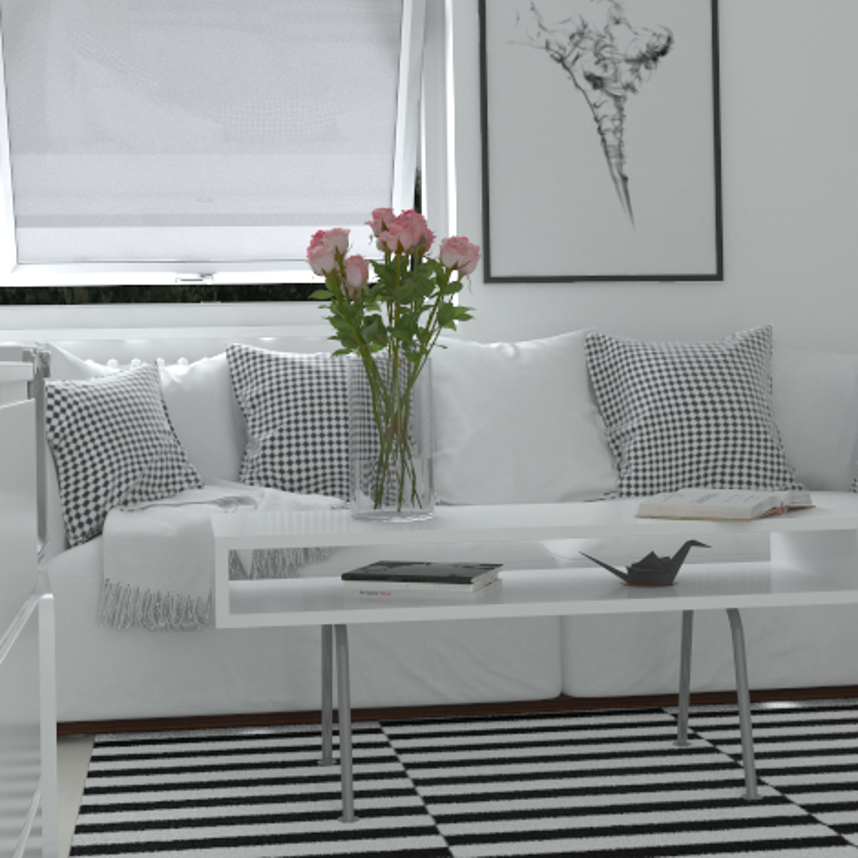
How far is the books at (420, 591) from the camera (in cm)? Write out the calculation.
Opposite edges: (341, 588), (496, 588)
Physical span ~ 29.6 cm
Span in pixels = 496 - 341 = 155 px
Focal length ~ 1620 px
Depth = focal length * physical span / span in pixels = 1620 * 29.6 / 155 = 309.4 cm
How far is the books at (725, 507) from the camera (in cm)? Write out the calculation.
Opposite edges: (637, 506), (814, 506)
Physical span ~ 34.1 cm
Span in pixels = 814 - 637 = 177 px
Depth = focal length * physical span / span in pixels = 1620 * 34.1 / 177 = 312.1 cm
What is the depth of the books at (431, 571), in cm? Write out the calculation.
Opposite edges: (343, 572), (498, 577)
Physical span ~ 29.8 cm
Span in pixels = sqrt((498 - 343)**2 + (577 - 572)**2) = 155 px
Depth = focal length * physical span / span in pixels = 1620 * 29.8 / 155 = 311.5 cm
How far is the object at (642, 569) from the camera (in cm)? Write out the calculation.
Opposite edges: (587, 558), (708, 544)
Physical span ~ 23.6 cm
Span in pixels = sqrt((708 - 587)**2 + (558 - 544)**2) = 122 px
Depth = focal length * physical span / span in pixels = 1620 * 23.6 / 122 = 313.4 cm
